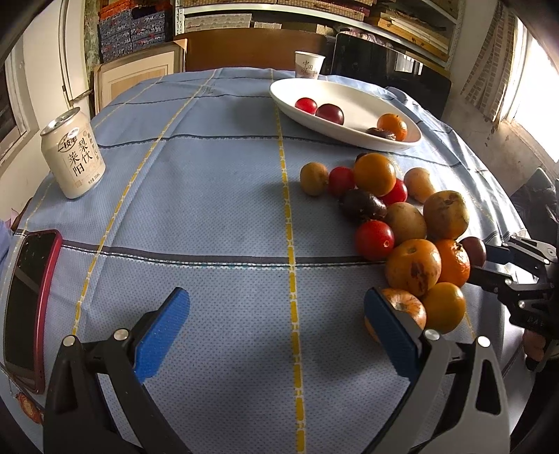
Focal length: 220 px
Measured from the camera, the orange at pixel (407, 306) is 0.104 meters away.
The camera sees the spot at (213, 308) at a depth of 0.123 meters.
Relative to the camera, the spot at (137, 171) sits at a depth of 0.193 meters.
